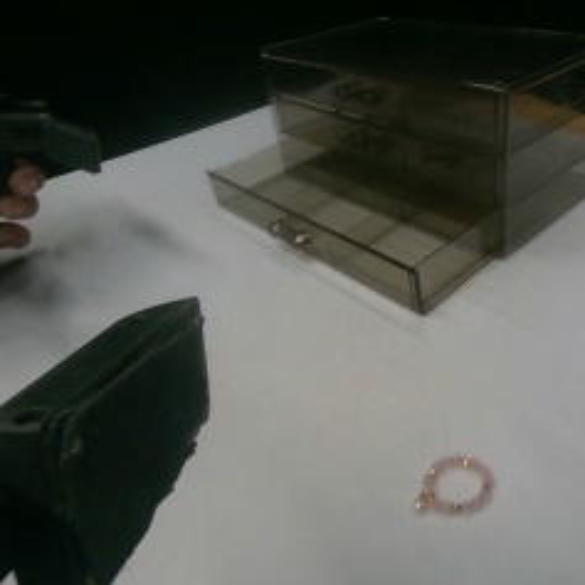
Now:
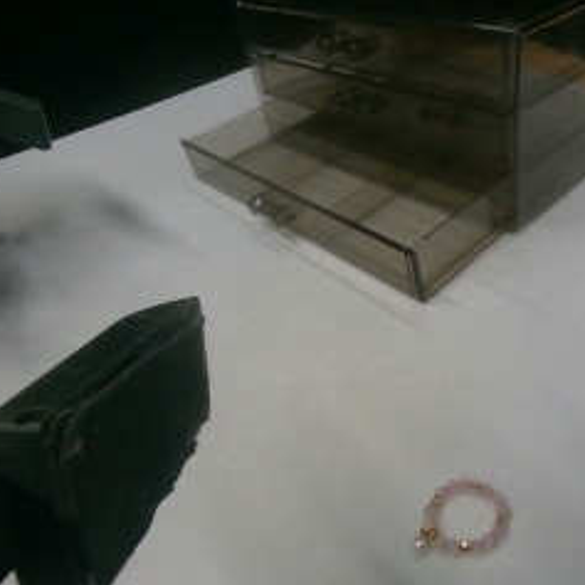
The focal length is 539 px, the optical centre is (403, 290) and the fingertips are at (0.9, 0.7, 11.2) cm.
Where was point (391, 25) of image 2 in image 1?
[398, 80]
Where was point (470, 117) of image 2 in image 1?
[465, 158]
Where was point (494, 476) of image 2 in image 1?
[482, 455]
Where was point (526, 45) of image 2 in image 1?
[517, 99]
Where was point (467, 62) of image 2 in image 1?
[464, 112]
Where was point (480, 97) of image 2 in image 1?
[473, 142]
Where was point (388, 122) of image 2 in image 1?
[394, 160]
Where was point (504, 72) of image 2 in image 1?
[495, 122]
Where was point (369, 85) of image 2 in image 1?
[377, 128]
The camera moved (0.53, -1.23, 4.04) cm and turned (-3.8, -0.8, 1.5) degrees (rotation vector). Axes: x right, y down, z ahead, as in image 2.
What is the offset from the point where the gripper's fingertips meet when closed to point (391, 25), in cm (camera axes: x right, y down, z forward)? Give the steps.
Same point in image 1: (398, 80)
Lens distortion: small
Without the rotation = (398, 80) rotated by (3.8, 0.8, -1.5) degrees = (399, 38)
Shift in y = 38 − 25 = 13 px
Pixels from centre = 38 − 290 = -252 px
Depth = (focal length × move down − pixels from centre × move ahead) / shift = (539 × (-1.23) − (-252) × 4.04) / 13 = (-662.97 − (-1018.08)) / 13 = 355.11 / 13 = 27.3 cm
Right of the camera = (x − centre x) × depth / focal length = (391 − 403) × 27.3 / 539 = -0.6 cm
Down from the camera = (y − centre y) × depth / focal length = (25 − 290) × 27.3 / 539 = -13.4 cm
From the fingertips = (right, down, depth) − fingertips = (-0.6, -13.4, 27.3) − (0.9, 0.7, 11.2) = (-1.5, -14.1, 16.1) cm
Between the fingers? no
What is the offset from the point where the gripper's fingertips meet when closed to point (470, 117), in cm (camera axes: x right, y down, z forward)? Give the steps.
Same point in image 1: (465, 158)
Lens distortion: small
Without the rotation = (465, 158) rotated by (3.8, 0.8, -1.5) degrees = (470, 117)
Shift in x = 470 − 470 = 0 px, too small to triangulate
Estimated depth ≈ 26.9 cm
Right of the camera = (x − centre x) × depth / focal length = (470 − 403) × 26.9 / 539 = 3.3 cm
Down from the camera = (y − centre y) × depth / focal length = (117 − 290) × 26.9 / 539 = -8.6 cm
From the fingertips = (right, down, depth) − fingertips = (3.3, -8.6, 26.9) − (0.9, 0.7, 11.2) = (2.4, -9.3, 15.7) cm
Between the fingers? no
